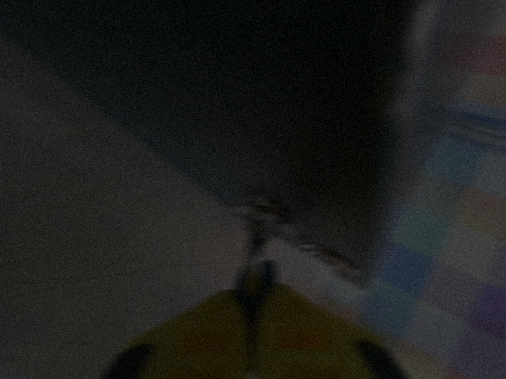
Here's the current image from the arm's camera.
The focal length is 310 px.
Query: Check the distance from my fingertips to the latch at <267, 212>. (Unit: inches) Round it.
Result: 1
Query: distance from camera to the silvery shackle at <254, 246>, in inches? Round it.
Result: 4
